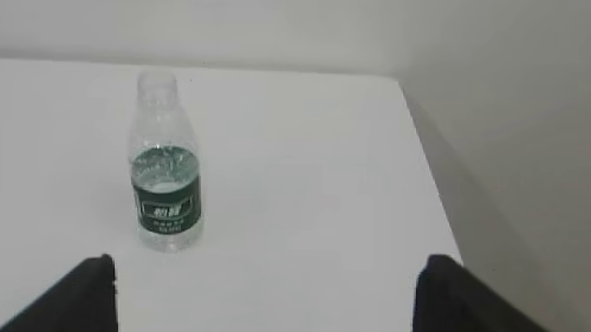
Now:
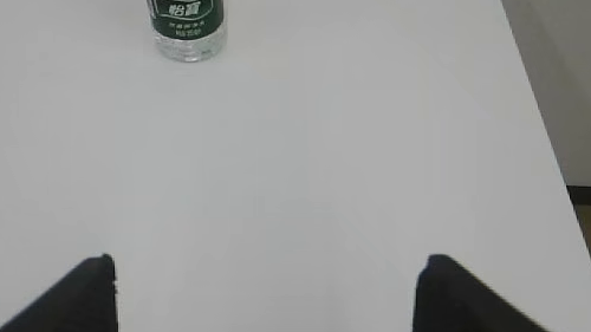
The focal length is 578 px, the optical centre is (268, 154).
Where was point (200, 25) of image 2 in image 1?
[180, 223]
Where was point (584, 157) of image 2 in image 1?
[544, 314]
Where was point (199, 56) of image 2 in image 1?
[179, 246]
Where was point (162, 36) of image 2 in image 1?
[147, 231]
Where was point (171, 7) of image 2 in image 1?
[157, 210]
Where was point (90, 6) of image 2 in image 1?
[84, 201]
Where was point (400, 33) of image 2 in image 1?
[353, 223]
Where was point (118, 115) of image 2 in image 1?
hidden
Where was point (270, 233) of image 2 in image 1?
out of view
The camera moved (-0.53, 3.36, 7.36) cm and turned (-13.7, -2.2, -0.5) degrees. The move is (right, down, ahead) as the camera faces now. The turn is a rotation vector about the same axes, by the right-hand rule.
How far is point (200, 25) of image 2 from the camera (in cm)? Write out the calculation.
Match in image 1: (180, 223)
Lens distortion: small
Corrected for the turn = (180, 223) rotated by (13.7, 2.2, 0.5) degrees = (203, 83)
Disparity in y = 83 - 25 = 58 px
Pixels from centre = 83 - 154 = -71 px
Depth = (focal length · move down - pixels from centre · move ahead) / disparity = (578 · 3.36 - (-71) · 7.36) / 58 = (1942.08 - (-522.56)) / 58 = 2464.64 / 58 = 42.5 cm
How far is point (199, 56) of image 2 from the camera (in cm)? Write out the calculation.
Match in image 1: (179, 246)
Lens distortion: small
Corrected for the turn = (179, 246) rotated by (13.7, 2.2, 0.5) degrees = (202, 106)
Disparity in y = 106 - 56 = 50 px
Pixels from centre = 106 - 154 = -48 px
Depth = (focal length · move down - pixels from centre · move ahead) / disparity = (578 · 3.36 - (-48) · 7.36) / 50 = (1942.08 - (-353.28)) / 50 = 2295.36 / 50 = 45.9 cm
